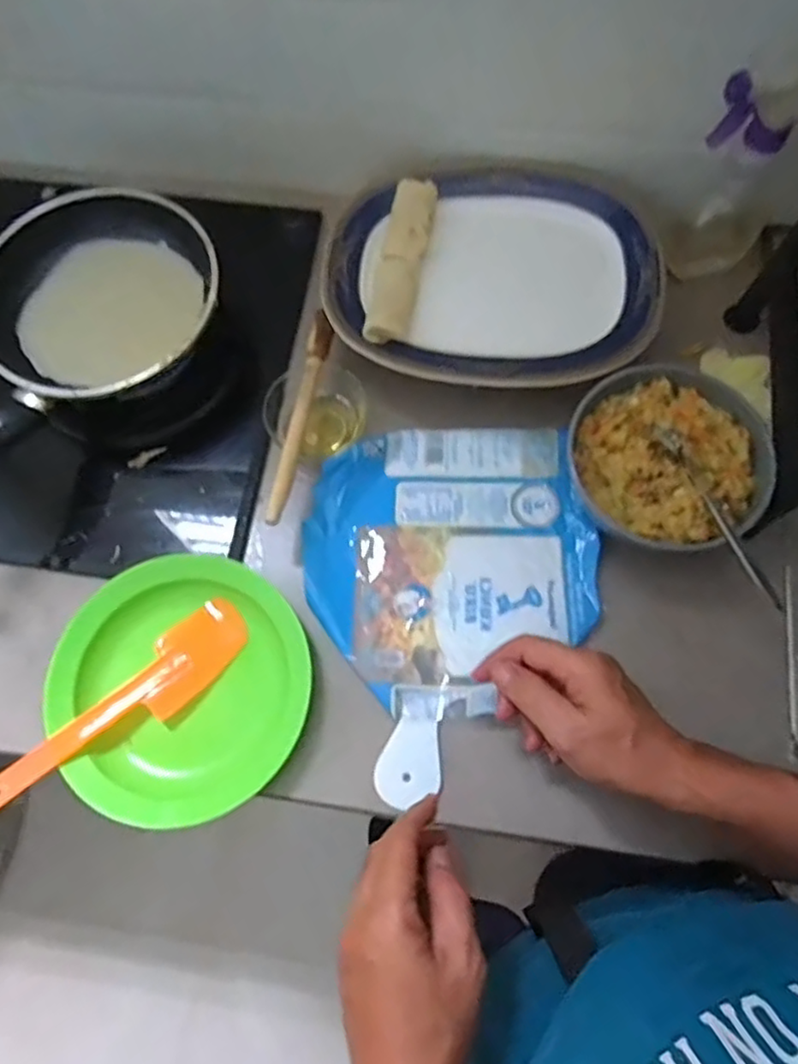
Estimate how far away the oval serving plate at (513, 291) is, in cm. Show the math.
Edges: (323, 267), (666, 289)
True size ≈ 30.9 cm
Apparent size = √((666 - 323)² + (289 - 267)²) = 344 px
Focal length ≈ 670 px
Distance = focal length × true size / apparent size = 670 × 30.9 / 344 = 60.2 cm
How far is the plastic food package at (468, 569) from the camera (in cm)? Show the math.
Edges: (299, 557), (600, 557)
True size ≈ 26.0 cm
Apparent size = 600 - 299 = 301 px
Distance = focal length × true size / apparent size = 670 × 26.0 / 301 = 57.9 cm
